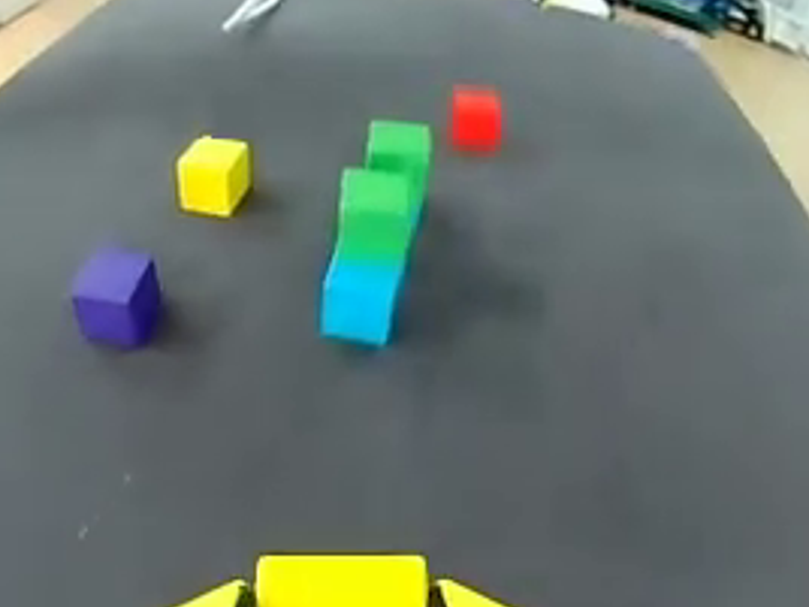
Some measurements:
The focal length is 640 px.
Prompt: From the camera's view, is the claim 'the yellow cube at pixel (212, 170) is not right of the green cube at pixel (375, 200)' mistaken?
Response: no

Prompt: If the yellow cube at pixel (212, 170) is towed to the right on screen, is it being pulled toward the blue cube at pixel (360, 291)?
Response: yes

